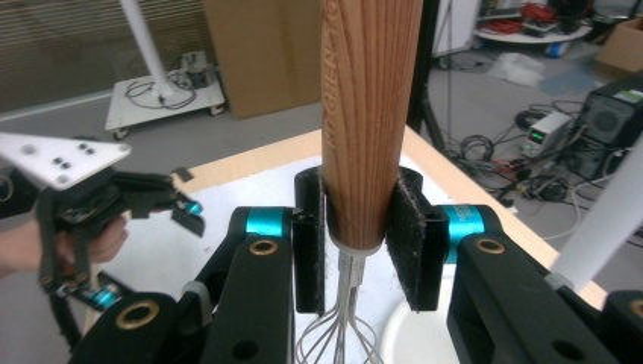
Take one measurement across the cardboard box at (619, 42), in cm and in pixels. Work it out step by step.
Physical size ≈ 23.8 cm
Opposite edges: (619, 25), (619, 67)
Size in the image = 67 - 25 = 42 px
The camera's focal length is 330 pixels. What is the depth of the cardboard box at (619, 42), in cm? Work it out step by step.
Distance = focal length × physical size / size in the image = 330 × 23.8 / 42 = 187.0 cm
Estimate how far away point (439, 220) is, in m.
0.075
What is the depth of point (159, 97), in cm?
200.4
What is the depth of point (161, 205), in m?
0.338
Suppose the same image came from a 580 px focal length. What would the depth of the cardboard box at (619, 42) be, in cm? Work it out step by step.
Distance = focal length × physical size / size in the image = 580 × 23.8 / 42 = 328.7 cm
